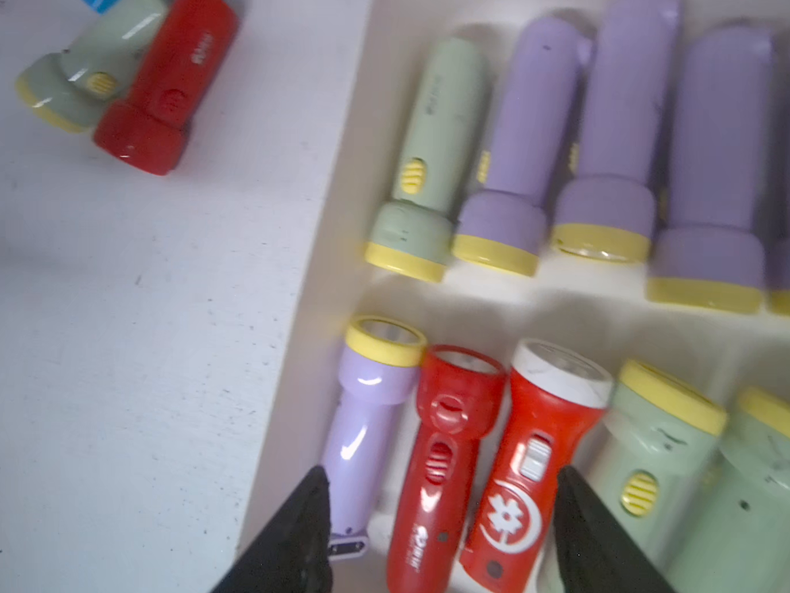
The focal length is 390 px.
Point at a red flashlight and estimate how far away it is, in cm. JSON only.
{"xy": [142, 127], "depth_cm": 25.2}
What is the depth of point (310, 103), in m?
0.265
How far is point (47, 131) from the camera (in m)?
0.323
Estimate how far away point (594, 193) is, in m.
0.178
